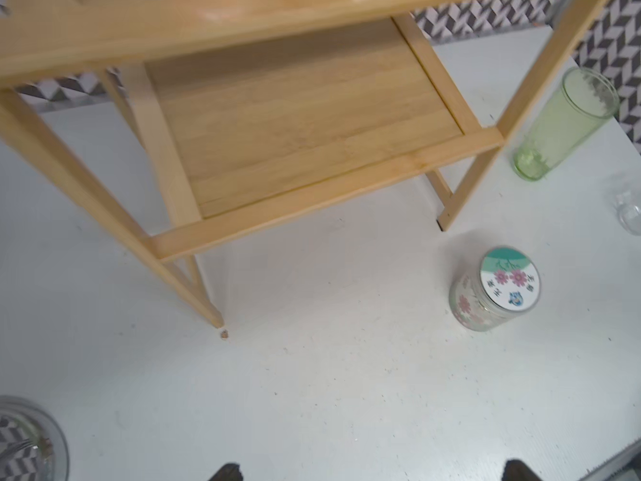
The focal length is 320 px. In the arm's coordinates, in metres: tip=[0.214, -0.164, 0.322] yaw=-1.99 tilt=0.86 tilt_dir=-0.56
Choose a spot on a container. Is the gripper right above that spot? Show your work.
Container: pixel (498, 290)
Spot straight below the gripper: (317, 436)
Error right in the picture ≈ 0.194 m
Error up in the picture ≈ 0.144 m
Picture right, in the arm's axes = (cos(yaw), sin(yaw)) = (cos(-1.99), sin(-1.99)) = (-0.407, -0.913)
Picture up, in the arm's axes = (-sin(yaw), cos(yaw)) = (0.913, -0.407)
Move = error right · picture right + error up · picture up = 0.194 · (-0.407, -0.913) + 0.144 · (0.913, -0.407) = (0.053, -0.236) m
Target = tip + move = (0.214, -0.164) + (0.053, -0.236) = (0.267, -0.400) m
Distance to move = √(0.053² + (-0.236)²) = 0.242 m
Lined up (within 0.02 m)? 0.242 ≥ 0.02, so no
